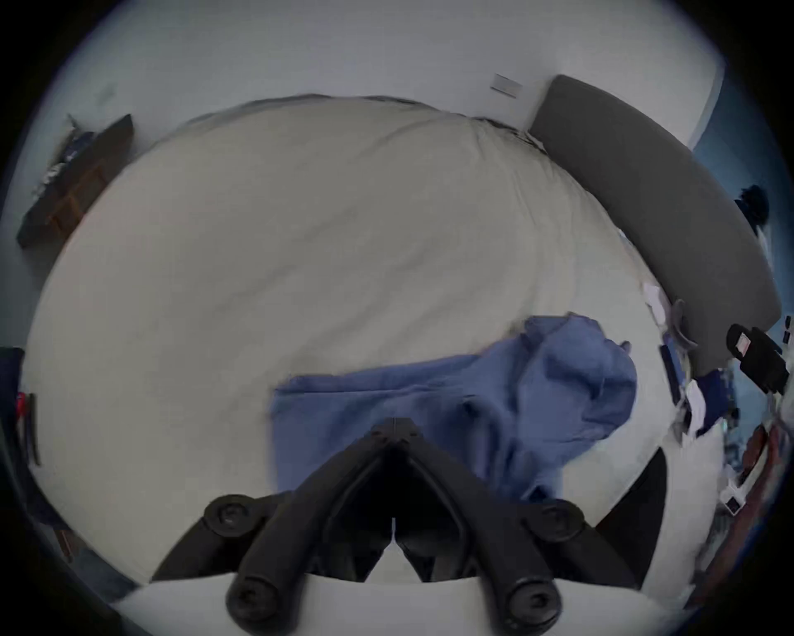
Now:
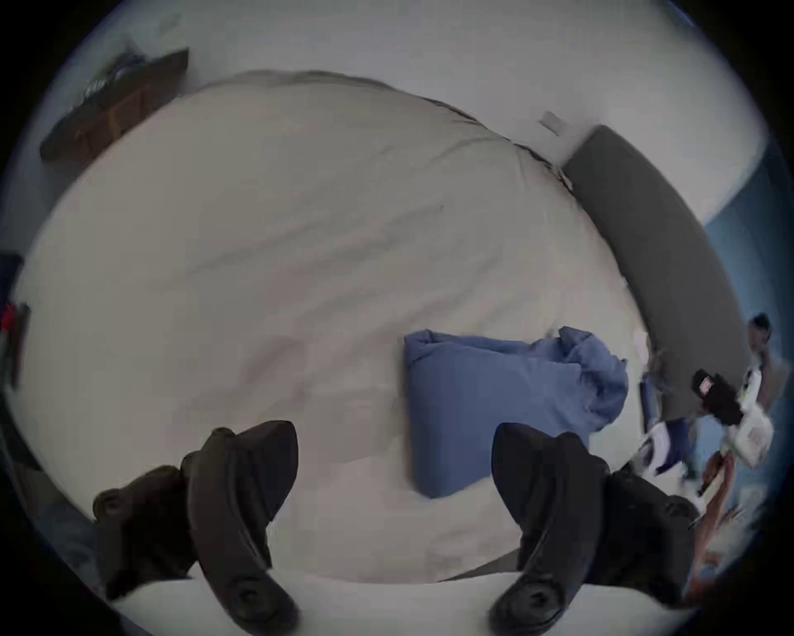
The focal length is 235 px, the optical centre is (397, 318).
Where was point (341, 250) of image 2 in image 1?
[217, 306]
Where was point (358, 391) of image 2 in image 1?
[233, 458]
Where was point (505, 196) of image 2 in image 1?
[446, 174]
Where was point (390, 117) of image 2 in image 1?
[308, 130]
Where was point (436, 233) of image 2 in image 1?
[330, 250]
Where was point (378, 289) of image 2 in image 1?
[249, 343]
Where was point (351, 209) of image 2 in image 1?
[234, 254]
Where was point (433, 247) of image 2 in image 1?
[322, 270]
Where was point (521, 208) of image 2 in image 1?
[469, 182]
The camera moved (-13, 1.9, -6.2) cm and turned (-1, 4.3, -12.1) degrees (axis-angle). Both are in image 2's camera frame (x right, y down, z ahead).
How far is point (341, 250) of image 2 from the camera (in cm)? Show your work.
In image 1: (217, 306)
Lens distortion: too large to triangulate
Depth by eye ≈ 24.3 cm
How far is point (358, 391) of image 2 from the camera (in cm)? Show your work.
In image 1: (233, 458)
Lens distortion: too large to triangulate
Depth by eye ≈ 19.1 cm
